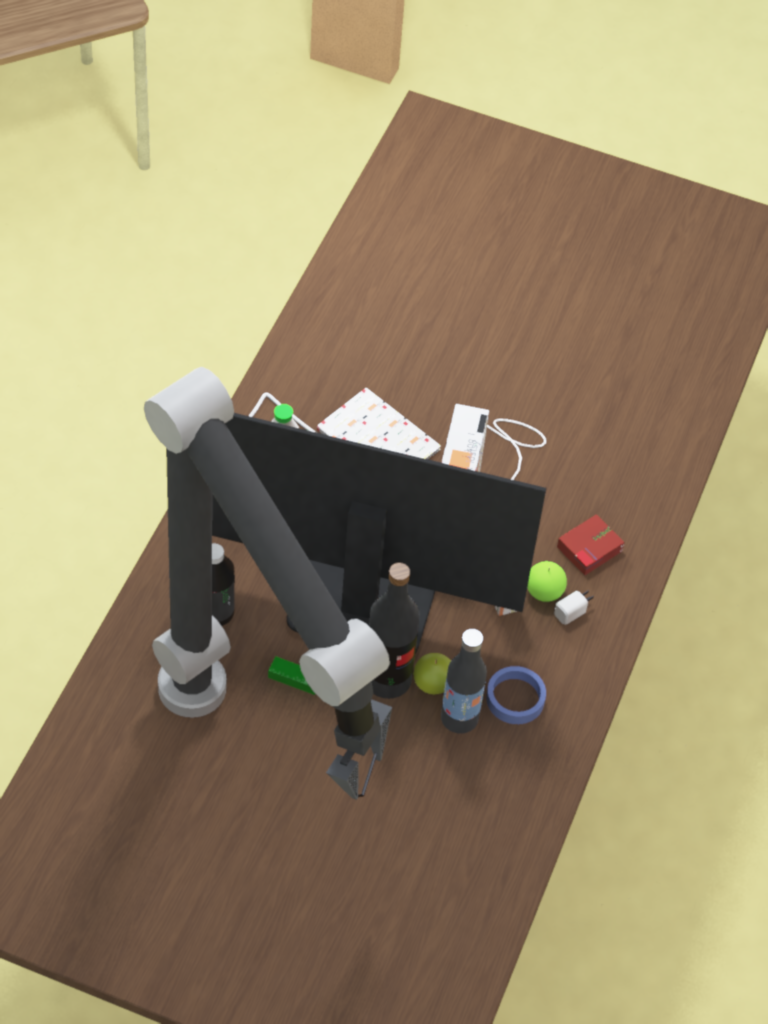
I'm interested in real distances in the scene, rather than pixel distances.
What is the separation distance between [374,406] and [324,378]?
111mm

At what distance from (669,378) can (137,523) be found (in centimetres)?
121.8

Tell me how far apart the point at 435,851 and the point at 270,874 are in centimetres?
25.3

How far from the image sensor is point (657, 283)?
4118 mm

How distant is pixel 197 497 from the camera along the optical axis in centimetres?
308.5

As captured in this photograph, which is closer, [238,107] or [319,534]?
[319,534]

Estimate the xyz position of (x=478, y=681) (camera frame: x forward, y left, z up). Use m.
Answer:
(3.419, -0.144, -0.258)

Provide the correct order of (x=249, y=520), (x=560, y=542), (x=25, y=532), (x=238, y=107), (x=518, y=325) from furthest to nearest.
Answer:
(x=238, y=107)
(x=25, y=532)
(x=518, y=325)
(x=560, y=542)
(x=249, y=520)

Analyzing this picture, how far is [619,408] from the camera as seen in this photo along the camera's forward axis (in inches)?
155.03

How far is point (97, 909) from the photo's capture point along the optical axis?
3317 mm

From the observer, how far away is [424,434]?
152.20 inches

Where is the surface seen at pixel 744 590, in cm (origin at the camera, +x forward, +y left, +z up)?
(459.5, -73.8, -16.1)

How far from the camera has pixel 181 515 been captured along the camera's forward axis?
311.7 centimetres

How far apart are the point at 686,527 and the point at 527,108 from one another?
6.210 ft

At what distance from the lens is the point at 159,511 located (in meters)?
4.63

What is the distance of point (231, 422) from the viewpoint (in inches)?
132.36

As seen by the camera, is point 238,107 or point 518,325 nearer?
point 518,325
